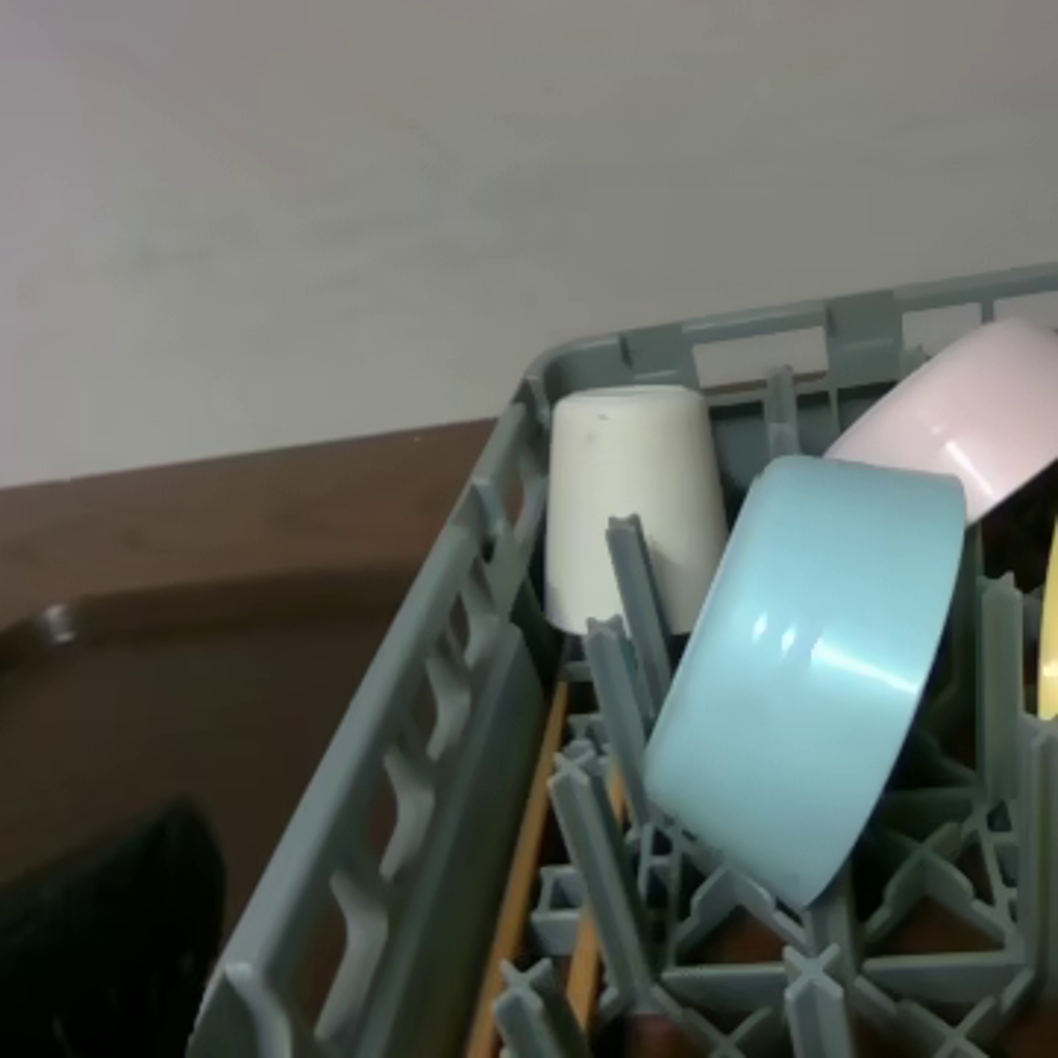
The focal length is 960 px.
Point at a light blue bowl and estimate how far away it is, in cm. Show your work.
Pixel: (783, 724)
Endpoints: (729, 858), (883, 471)
Apparent size = sqrt((883 - 729)^2 + (858 - 471)^2) = 417 px
True size: about 9.8 cm
Depth = focal length * true size / apparent size = 960 * 9.8 / 417 = 22.6 cm
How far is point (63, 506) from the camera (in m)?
0.660
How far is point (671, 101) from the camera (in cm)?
53.7
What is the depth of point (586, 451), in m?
0.335
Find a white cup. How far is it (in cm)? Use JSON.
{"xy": [633, 439], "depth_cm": 33.0}
